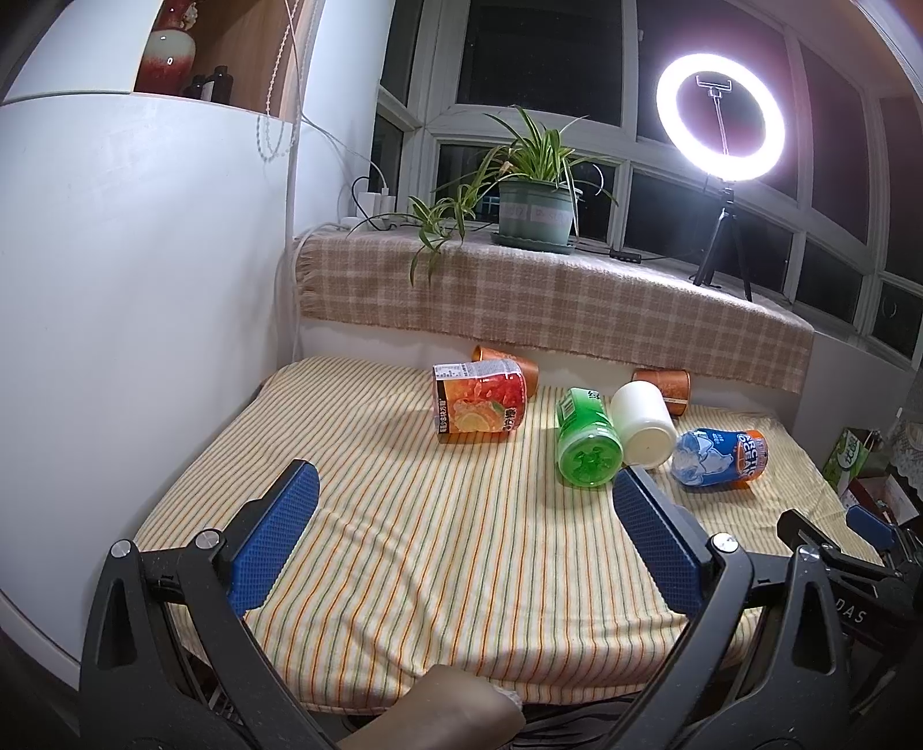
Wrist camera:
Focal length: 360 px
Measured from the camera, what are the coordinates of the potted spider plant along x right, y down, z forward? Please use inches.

[4.7, -10.3, 20.4]

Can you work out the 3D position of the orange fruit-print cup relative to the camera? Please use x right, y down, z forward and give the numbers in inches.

[0.8, 1.5, 14.5]

